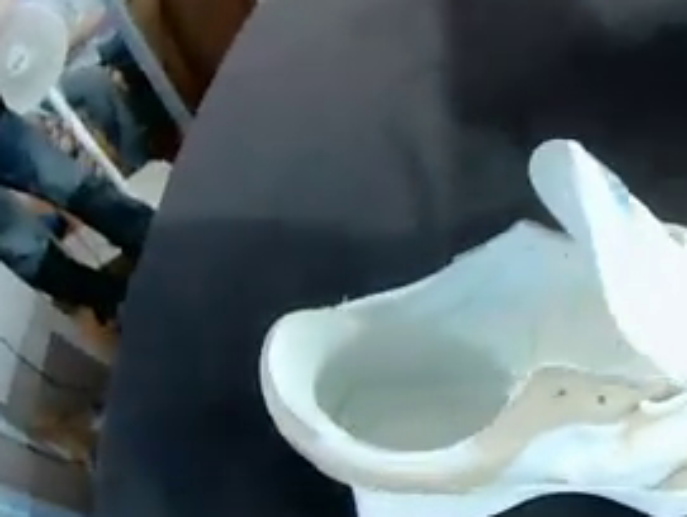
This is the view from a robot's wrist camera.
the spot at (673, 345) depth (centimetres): 13
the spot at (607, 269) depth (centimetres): 12
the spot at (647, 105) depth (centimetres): 37
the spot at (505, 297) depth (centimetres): 20
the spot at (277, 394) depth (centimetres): 18
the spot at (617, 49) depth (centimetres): 42
